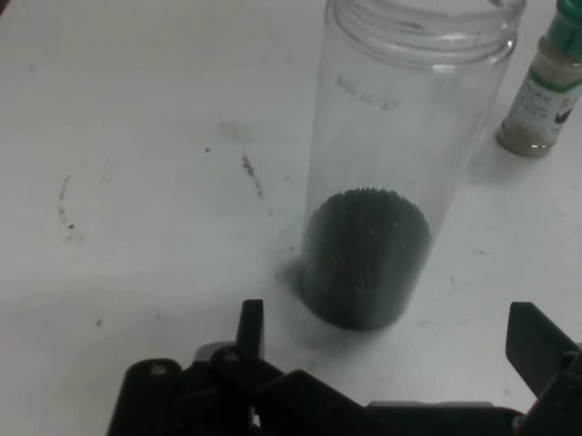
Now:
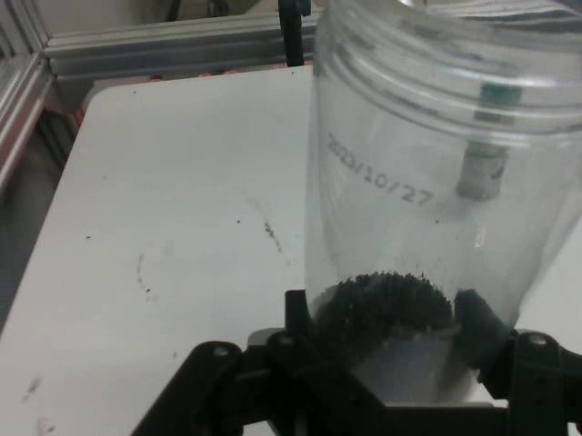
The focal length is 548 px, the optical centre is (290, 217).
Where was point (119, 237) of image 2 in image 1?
[40, 149]
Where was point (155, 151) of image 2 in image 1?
[103, 46]
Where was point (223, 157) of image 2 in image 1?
[193, 67]
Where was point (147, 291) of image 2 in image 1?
[70, 227]
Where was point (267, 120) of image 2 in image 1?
[255, 30]
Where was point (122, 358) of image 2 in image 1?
[21, 316]
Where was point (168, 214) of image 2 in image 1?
[112, 129]
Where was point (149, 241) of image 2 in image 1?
[81, 159]
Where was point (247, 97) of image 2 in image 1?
[232, 0]
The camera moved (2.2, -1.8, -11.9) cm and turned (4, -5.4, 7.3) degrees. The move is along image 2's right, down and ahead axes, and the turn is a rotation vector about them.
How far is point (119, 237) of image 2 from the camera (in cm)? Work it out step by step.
In image 1: (40, 149)
Lens distortion: small
Without the rotation = (40, 149) rotated by (-4, 5.4, -7.3) degrees = (97, 217)
Shift in x = 97 - 119 = -22 px
Pixels from centre = 97 - 290 = -193 px
Depth = (focal length * move right - pixels from centre * move ahead) / shift = (548 * 2.2 - (-193) * (-11.9)) / (-22) = (1205.6 - 2296.7) / (-22) = -1091.1 / (-22) = 49.6 cm
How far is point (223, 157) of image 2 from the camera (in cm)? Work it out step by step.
In image 1: (193, 67)
Lens distortion: small
Without the rotation = (193, 67) rotated by (-4, 5.4, -7.3) degrees = (231, 119)
Shift in y = 119 - 157 = -38 px
Pixels from centre = 119 - 217 = -98 px
Depth = (focal length * move down - pixels from centre * move ahead) / shift = (548 * (-1.8) - (-98) * (-11.9)) / (-38) = (-986.4 - 1166.2) / (-38) = -2152.6 / (-38) = 56.6 cm
